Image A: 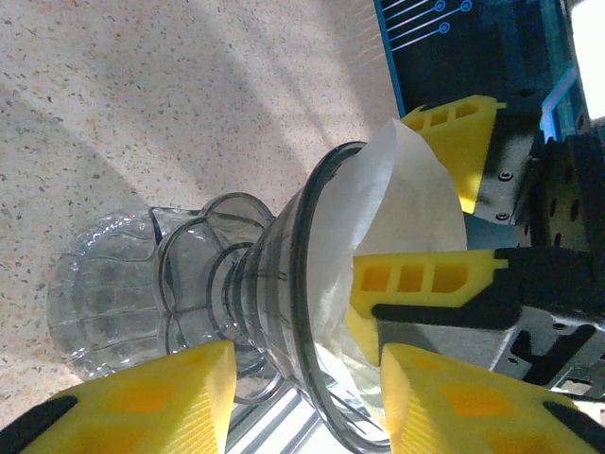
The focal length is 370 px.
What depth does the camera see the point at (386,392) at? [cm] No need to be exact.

The depth is 9 cm.

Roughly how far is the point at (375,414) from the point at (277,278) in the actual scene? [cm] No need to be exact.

Roughly 5 cm.

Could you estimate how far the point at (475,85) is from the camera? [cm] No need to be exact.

Maybe 62 cm.

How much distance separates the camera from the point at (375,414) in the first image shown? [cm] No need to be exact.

11 cm from the camera.

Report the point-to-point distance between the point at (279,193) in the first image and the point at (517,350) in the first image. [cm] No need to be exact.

I'd say 27 cm.

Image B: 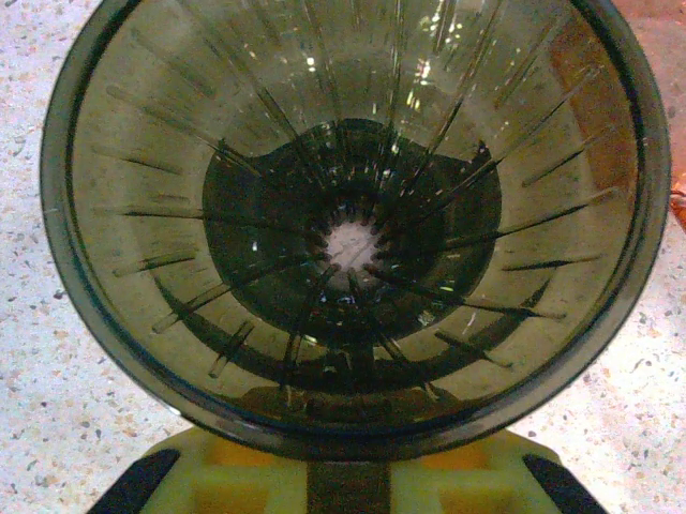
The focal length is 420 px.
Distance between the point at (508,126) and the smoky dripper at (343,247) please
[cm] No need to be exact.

roughly 6 cm

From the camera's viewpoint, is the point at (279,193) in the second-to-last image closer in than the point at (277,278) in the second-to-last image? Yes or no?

No

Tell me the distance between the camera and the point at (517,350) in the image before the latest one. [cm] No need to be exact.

The point at (517,350) in the image before the latest one sits about 11 cm away.

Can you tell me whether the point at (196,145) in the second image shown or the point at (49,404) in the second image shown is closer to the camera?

the point at (196,145) in the second image shown

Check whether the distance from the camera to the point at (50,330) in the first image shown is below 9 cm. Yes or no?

No

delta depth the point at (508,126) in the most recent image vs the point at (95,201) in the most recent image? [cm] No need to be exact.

Around 3 cm, I think.

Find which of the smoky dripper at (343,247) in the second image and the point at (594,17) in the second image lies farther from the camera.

The smoky dripper at (343,247) in the second image lies farther out.

